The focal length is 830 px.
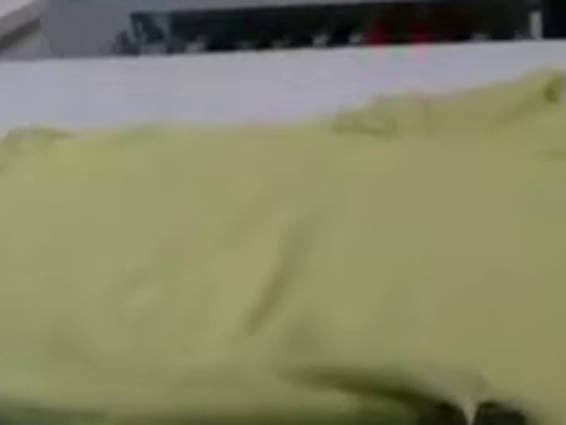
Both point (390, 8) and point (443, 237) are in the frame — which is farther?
point (390, 8)

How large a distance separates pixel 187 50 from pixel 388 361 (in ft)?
3.978

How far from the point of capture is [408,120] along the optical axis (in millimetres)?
604

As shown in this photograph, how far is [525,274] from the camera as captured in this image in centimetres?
41.8

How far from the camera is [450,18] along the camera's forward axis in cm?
137.2

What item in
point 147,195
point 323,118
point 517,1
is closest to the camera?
point 147,195

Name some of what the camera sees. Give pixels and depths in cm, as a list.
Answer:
- shirt [296,264]: 46.9 cm

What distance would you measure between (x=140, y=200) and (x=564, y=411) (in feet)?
1.110

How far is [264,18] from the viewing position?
1577mm

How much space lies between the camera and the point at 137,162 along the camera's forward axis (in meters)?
0.628

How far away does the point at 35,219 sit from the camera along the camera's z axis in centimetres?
58.8

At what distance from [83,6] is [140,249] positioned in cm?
103.2

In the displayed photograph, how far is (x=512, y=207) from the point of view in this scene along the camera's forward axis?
18.70 inches

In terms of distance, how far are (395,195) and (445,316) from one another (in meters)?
0.130

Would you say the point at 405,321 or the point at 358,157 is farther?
the point at 358,157

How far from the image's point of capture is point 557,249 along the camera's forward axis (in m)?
0.428

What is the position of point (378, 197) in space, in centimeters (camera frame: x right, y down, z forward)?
(6.1, -0.9, 51.6)

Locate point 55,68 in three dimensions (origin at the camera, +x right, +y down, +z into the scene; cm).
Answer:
(-21.8, -14.1, 88.2)
